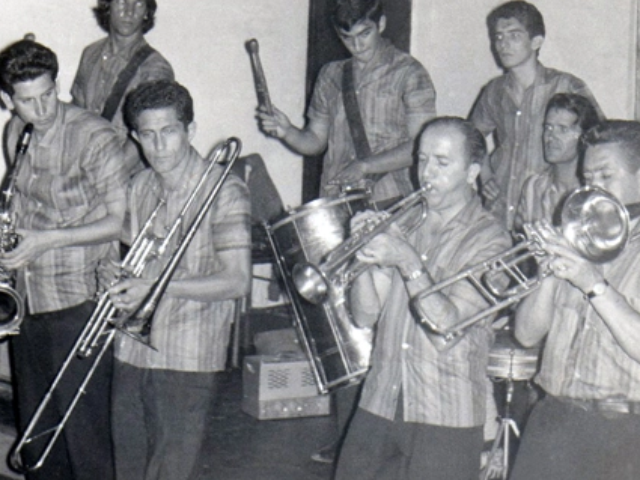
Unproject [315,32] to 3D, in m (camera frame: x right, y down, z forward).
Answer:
(-0.03, -1.41, 8.07)

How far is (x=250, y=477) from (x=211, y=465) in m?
0.24

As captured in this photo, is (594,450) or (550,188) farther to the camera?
(550,188)

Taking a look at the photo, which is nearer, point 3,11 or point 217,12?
point 3,11

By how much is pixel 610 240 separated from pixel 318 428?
2923mm

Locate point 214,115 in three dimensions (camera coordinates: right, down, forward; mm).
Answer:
(-685, -811, 7676)

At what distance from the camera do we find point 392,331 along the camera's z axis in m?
3.61

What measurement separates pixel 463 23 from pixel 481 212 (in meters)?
4.66

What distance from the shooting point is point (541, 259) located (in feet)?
10.5

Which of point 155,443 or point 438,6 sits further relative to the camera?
point 438,6

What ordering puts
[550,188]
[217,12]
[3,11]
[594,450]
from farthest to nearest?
[217,12], [3,11], [550,188], [594,450]

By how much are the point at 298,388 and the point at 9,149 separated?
2053 mm

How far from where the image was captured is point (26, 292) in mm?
4509

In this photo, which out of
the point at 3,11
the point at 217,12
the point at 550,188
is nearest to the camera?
the point at 550,188

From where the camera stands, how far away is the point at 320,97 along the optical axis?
5.44 m

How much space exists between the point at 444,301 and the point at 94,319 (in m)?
1.41

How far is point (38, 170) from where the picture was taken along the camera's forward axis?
4.52 metres

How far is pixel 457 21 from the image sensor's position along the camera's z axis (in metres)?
8.10

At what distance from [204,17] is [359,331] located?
3.87 m

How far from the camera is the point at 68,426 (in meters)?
4.47

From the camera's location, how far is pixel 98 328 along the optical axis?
13.9 feet

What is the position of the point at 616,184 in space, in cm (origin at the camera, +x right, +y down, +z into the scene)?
(82, -15, 329)

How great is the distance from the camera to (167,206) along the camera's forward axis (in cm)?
416
